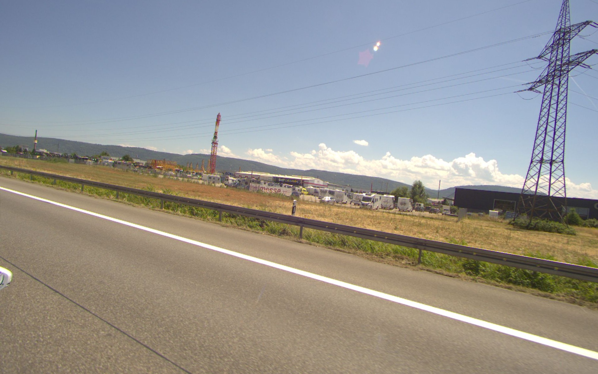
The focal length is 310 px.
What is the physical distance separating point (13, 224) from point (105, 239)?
2.35 m

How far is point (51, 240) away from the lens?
20.3 ft

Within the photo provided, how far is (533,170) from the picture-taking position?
5072 cm

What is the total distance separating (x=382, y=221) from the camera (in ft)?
76.1

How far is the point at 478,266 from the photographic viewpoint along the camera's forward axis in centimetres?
984

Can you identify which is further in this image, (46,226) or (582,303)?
(46,226)

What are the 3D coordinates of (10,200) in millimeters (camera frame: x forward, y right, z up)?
(11319, -10670, -182)

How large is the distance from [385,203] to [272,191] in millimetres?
24560

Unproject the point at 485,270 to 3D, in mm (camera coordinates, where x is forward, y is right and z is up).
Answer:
(9694, 5851, -2290)

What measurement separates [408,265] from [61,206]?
1258 cm

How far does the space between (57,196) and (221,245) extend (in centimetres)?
1198

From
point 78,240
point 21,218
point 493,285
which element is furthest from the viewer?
point 21,218

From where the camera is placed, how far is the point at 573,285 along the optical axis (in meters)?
8.82

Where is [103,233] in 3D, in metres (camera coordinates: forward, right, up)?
(7.51, -4.80, -0.89)

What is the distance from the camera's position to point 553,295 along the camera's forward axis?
7.04 m

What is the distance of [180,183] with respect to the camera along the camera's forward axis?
47.3 metres

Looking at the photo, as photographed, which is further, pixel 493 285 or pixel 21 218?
pixel 21 218

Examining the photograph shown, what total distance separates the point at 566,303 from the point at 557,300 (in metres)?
0.15

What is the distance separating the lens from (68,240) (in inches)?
248

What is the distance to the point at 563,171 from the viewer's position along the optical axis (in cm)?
4717

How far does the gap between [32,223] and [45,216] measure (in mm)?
1661

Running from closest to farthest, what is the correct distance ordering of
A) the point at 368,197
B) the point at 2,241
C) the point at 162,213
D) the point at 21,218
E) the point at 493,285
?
the point at 2,241 → the point at 493,285 → the point at 21,218 → the point at 162,213 → the point at 368,197

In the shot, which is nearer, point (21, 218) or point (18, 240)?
point (18, 240)
